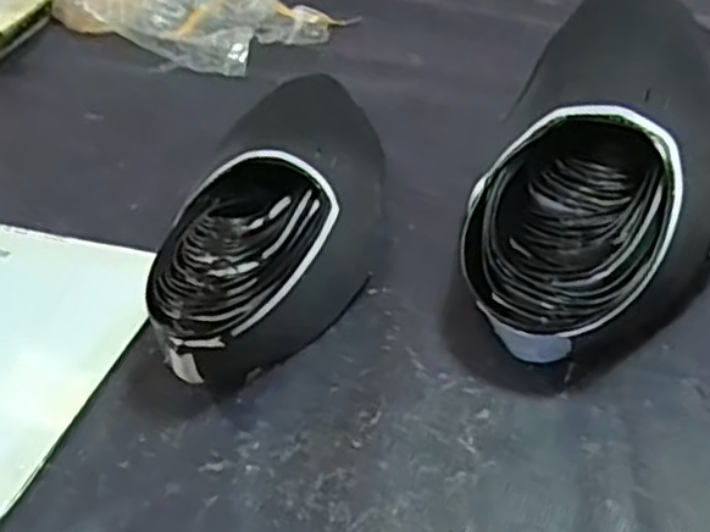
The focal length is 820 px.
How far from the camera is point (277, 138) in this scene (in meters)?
0.59

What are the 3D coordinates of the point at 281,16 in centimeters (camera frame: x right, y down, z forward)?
(-7.8, -26.3, 88.8)

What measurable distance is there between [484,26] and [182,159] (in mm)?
351

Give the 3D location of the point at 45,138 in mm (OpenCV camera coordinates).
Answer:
(-284, -116, 759)

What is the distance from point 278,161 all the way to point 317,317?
0.398 feet

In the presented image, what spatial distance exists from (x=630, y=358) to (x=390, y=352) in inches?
5.73

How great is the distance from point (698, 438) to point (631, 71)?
22.4cm

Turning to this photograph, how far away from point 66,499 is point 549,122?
14.59 inches

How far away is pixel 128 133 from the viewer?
2.447ft

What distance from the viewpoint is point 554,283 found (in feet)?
1.55

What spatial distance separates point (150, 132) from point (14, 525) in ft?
1.32

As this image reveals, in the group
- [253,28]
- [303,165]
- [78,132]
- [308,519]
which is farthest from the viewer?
[253,28]

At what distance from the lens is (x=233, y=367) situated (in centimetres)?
51.1

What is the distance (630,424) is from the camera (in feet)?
1.50

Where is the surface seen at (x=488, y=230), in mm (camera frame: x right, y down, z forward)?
(81, -22, 503)

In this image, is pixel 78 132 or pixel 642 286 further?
pixel 78 132

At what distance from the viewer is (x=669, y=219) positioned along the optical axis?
0.48 meters

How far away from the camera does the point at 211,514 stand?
0.43 metres

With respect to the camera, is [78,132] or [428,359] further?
[78,132]

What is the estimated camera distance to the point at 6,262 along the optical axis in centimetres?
63.1

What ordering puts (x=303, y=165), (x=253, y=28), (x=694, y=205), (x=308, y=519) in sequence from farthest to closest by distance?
1. (x=253, y=28)
2. (x=303, y=165)
3. (x=694, y=205)
4. (x=308, y=519)

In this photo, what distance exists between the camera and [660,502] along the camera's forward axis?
16.44 inches

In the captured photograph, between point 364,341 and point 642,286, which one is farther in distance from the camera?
point 364,341
